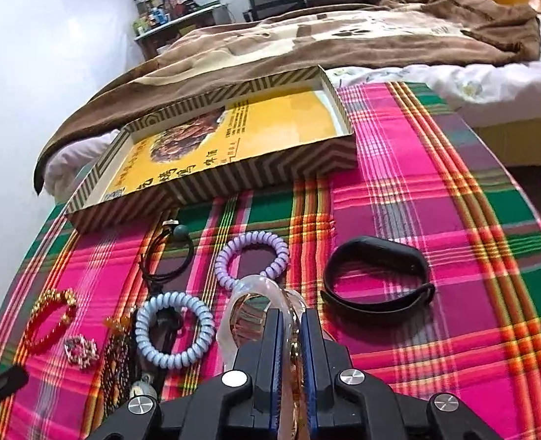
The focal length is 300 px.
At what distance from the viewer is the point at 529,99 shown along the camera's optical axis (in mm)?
461

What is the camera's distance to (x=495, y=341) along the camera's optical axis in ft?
0.406

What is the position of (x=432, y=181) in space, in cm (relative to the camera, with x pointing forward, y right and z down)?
(22.6, 13.4, -3.4)

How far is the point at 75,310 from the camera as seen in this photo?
0.757 ft

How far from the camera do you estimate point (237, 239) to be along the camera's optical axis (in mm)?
226

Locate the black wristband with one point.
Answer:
[378,279]

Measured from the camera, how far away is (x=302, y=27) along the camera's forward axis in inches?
41.77

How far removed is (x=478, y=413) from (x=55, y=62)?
6.977 feet

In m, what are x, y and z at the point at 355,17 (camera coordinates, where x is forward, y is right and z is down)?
(1.240, 0.405, -1.036)

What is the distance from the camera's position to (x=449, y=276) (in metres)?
0.163

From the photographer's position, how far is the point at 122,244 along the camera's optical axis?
10.90 inches

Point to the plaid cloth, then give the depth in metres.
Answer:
(513, 306), 0.133 metres

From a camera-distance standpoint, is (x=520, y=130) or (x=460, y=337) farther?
(x=520, y=130)

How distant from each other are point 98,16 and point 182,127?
215.8cm

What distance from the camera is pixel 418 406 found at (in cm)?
6.3

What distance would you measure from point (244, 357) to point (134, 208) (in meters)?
0.247

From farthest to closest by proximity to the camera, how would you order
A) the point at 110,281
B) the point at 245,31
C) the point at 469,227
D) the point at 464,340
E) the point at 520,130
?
the point at 245,31
the point at 520,130
the point at 110,281
the point at 469,227
the point at 464,340

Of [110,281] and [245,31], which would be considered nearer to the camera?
[110,281]

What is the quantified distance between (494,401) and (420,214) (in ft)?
0.462
